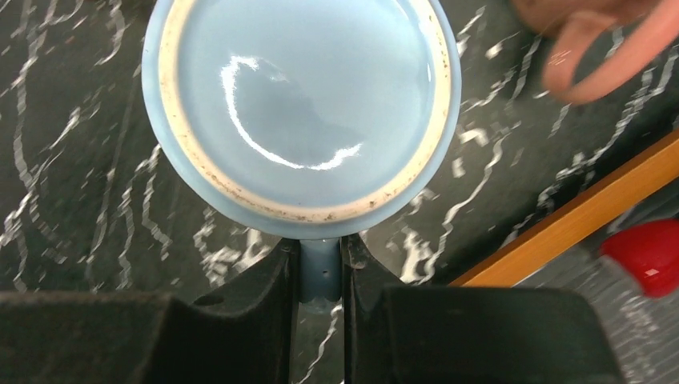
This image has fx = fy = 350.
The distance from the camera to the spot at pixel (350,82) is 10.2 cm.
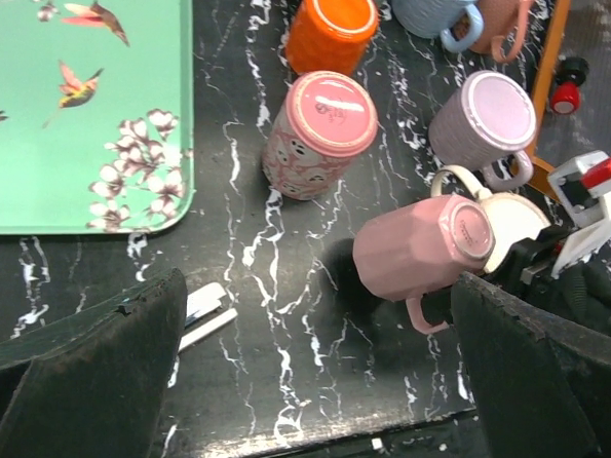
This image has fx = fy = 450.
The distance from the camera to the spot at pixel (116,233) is 42.3 cm.
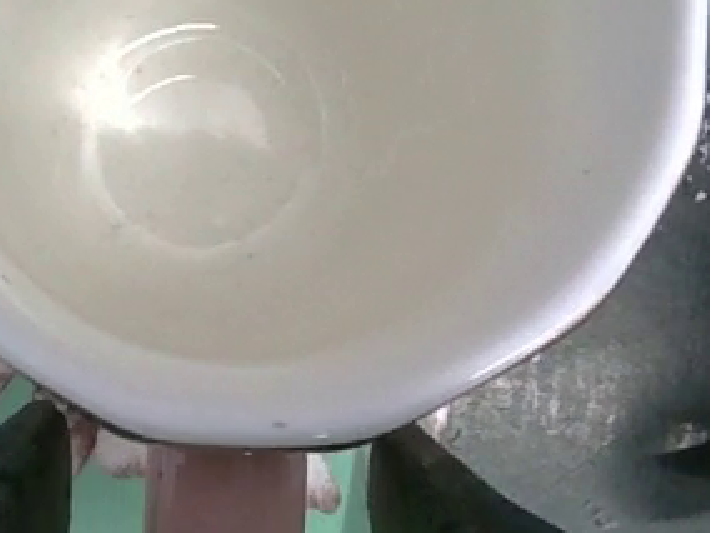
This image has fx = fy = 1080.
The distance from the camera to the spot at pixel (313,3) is 11.7 cm.
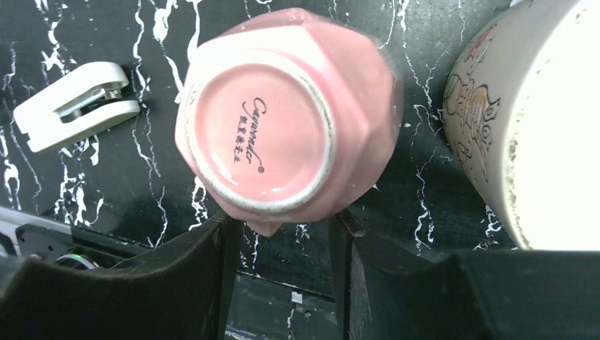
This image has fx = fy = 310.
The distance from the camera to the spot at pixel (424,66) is 16.9 cm.
